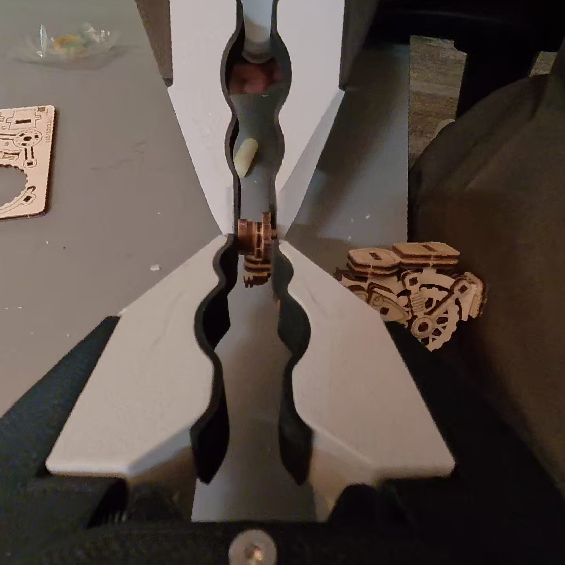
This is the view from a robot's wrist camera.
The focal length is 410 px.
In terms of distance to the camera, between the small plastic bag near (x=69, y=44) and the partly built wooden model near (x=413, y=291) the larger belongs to the small plastic bag.
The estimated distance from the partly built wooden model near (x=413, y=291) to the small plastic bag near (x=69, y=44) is 30 cm.
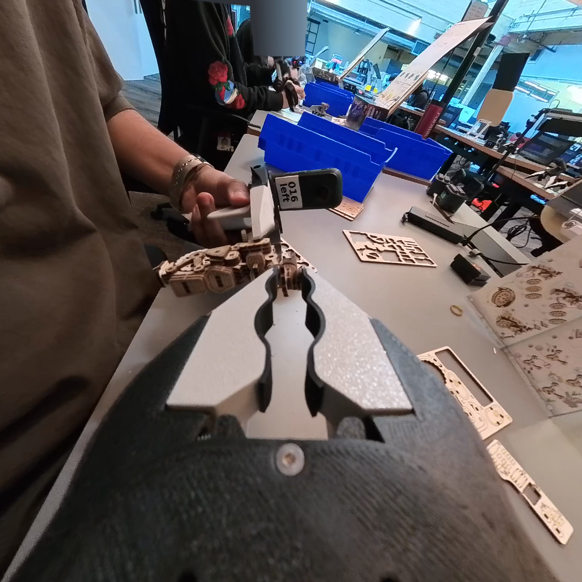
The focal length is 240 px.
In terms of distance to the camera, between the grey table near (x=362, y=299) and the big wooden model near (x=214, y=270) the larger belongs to the grey table.
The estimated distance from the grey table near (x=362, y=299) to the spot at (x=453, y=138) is 315 cm.
